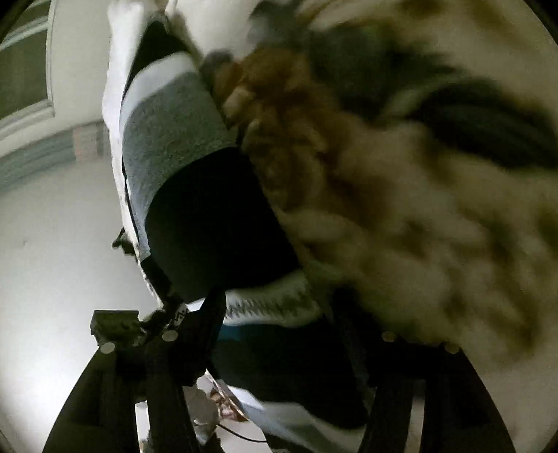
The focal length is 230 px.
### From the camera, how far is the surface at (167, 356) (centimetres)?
6.3

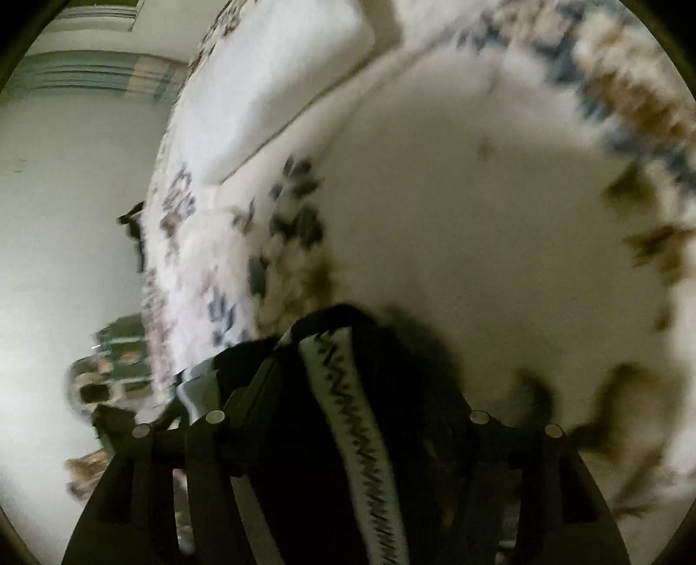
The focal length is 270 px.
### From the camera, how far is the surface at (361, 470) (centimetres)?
7.8

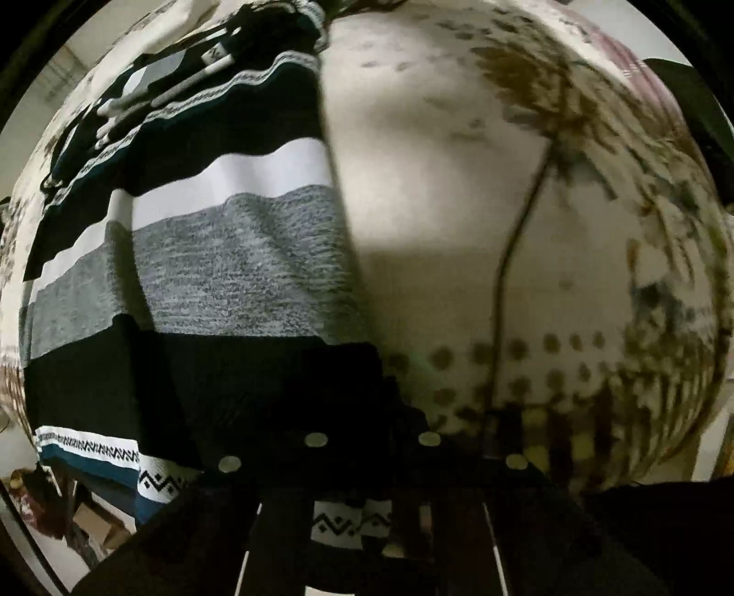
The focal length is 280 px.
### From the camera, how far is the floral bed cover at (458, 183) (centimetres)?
13.2

